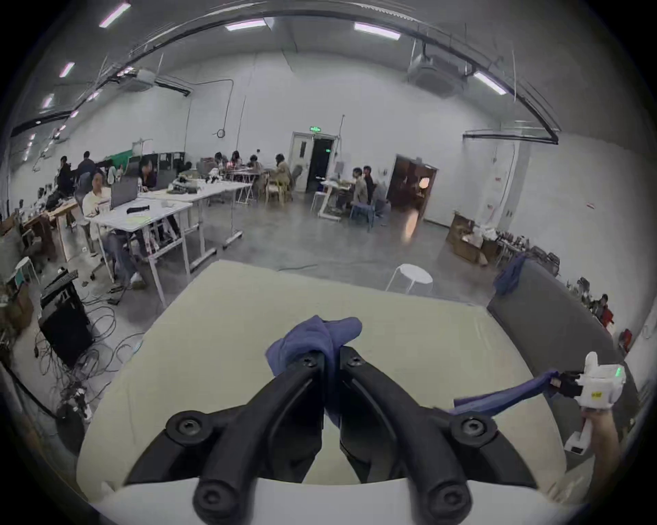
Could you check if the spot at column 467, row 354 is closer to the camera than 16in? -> nope
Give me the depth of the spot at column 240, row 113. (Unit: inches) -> 196.3in.
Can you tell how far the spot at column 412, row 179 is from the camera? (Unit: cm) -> 611.0cm or so.
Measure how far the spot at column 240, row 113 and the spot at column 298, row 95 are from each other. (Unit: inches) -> Looks like 82.9in.
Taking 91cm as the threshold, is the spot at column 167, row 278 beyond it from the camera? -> yep
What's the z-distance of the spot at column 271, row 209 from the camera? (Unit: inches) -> The camera is 159.7in from the spot at column 271, row 209.
